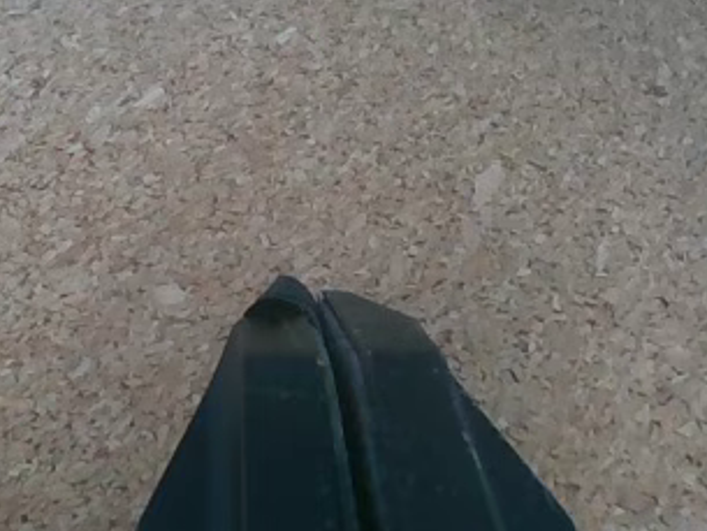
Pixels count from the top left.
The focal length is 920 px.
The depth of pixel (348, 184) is 122 mm.
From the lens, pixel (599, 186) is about 127 mm away.
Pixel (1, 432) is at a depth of 93 mm.
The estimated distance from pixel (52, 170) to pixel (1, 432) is 39 mm.
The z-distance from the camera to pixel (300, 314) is 93 mm.
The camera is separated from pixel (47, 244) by 109 mm.
